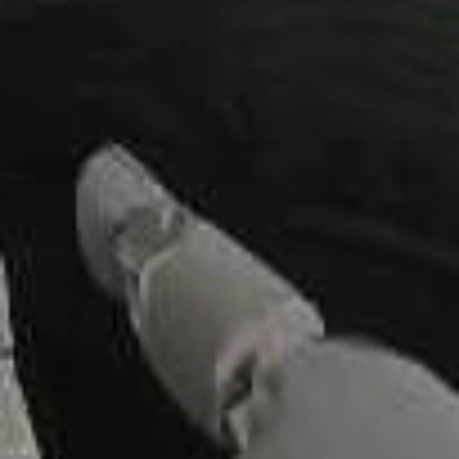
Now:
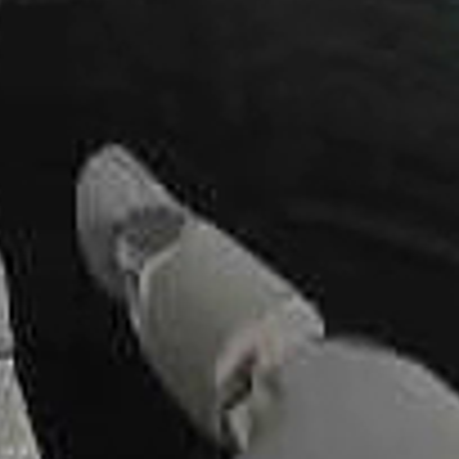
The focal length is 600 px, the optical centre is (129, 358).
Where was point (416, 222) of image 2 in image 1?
[413, 229]
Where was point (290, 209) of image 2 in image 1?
[287, 216]
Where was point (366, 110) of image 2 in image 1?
[363, 116]
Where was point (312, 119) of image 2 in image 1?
[309, 125]
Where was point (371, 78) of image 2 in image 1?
[368, 84]
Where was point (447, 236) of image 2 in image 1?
[445, 242]
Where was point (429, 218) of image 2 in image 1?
[427, 224]
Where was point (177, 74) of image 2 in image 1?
[174, 80]
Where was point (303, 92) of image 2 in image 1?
[300, 98]
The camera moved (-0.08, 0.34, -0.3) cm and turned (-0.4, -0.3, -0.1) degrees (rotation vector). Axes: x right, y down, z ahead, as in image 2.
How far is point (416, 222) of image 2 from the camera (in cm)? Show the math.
Same point in image 1: (413, 229)
Lens distortion: too large to triangulate
Depth by eye ≈ 101.2 cm
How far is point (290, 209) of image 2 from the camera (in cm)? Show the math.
Same point in image 1: (287, 216)
Lens distortion: too large to triangulate
Depth by eye ≈ 95.8 cm
